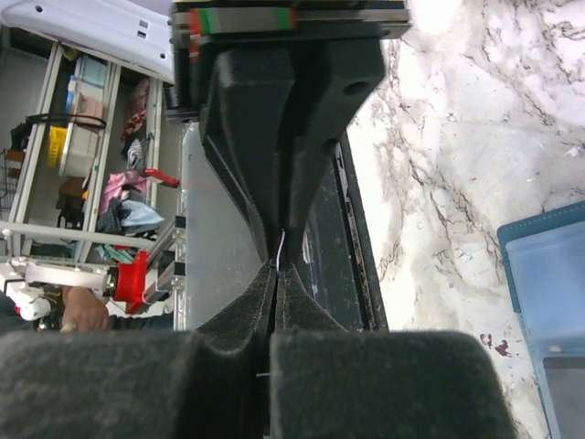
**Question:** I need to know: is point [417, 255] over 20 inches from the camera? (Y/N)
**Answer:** N

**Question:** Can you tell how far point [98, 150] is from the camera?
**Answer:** ~83.2 inches

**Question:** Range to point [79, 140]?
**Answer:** ~80.9 inches

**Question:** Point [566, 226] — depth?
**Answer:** ~8.1 inches

